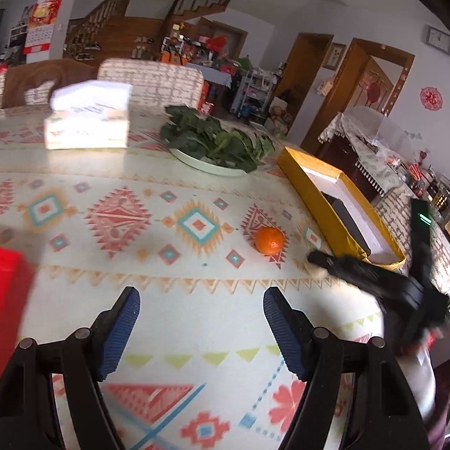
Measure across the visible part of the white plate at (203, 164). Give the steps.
Real size ≈ 11.9 cm
Edges: (172, 155), (240, 176)
Size in pixels = √((240 - 172)² + (176 - 155)²) = 71 px
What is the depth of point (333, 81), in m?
1.751
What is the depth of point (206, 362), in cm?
14.6
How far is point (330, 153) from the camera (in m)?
1.426
